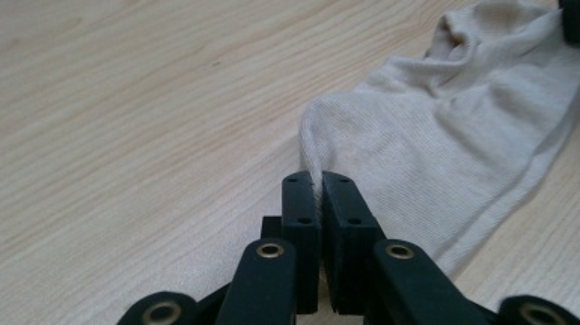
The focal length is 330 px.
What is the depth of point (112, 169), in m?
0.16
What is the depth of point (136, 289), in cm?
12.5
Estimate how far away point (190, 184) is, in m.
0.15
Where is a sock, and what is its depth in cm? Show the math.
Location: (443, 134)
Opposite edges: (394, 58), (534, 186)
Apparent span = sqrt((534 - 394)^2 + (186 - 58)^2) = 190 px
Actual span: about 9.4 cm
Depth = focal length * actual span / apparent span = 330 * 9.4 / 190 = 16.3 cm
